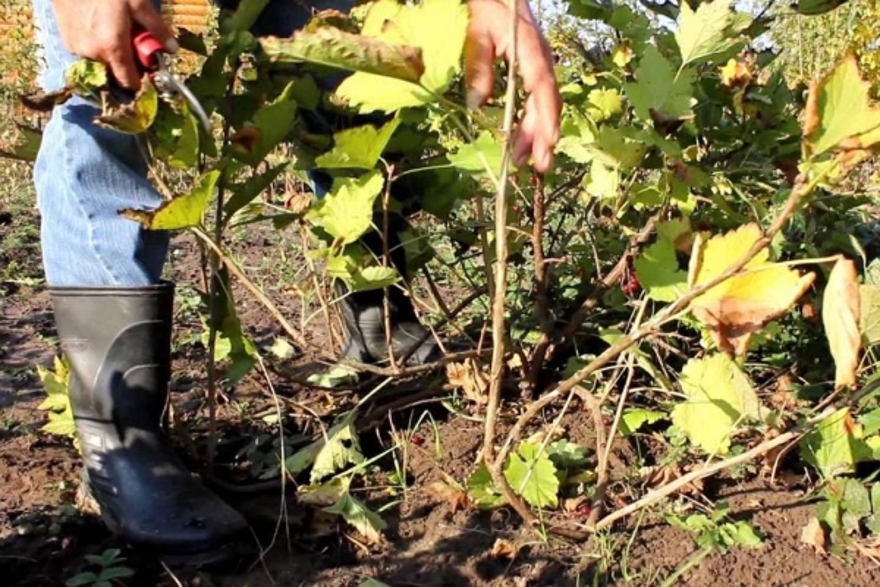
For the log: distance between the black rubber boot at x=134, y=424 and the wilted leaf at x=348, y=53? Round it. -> About 2 feet apart.
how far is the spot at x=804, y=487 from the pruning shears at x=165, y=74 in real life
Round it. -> 3 feet or so.
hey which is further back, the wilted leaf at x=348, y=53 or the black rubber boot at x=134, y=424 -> The black rubber boot, I'd say.
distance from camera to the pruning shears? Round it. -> The camera is 5 feet from the pruning shears.
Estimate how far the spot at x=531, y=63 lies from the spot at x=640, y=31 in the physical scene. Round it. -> About 1 foot, straight-line.
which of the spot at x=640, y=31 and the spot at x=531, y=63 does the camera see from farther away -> The spot at x=640, y=31 is deeper.
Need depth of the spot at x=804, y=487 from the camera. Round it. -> Approximately 6 feet.
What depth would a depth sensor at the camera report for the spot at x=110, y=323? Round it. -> The depth is 6 feet.
